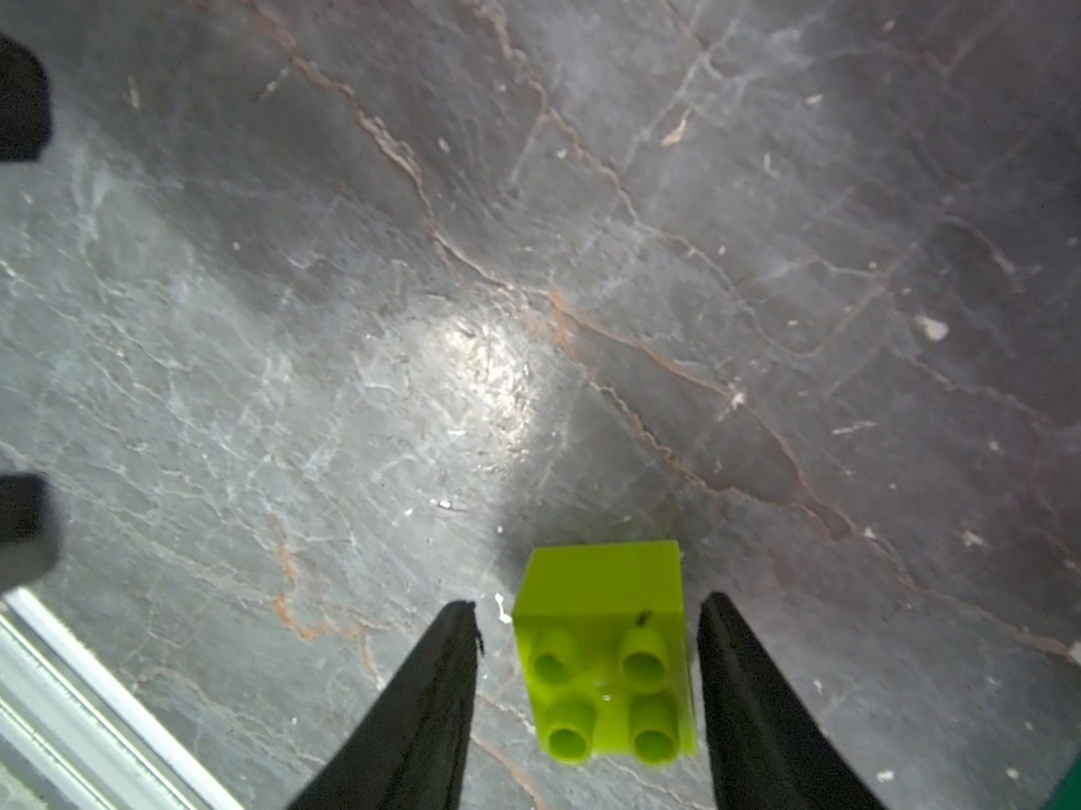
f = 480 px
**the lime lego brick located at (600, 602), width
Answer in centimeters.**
approximately 2.9 cm

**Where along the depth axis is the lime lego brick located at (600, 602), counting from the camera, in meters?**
approximately 0.087 m

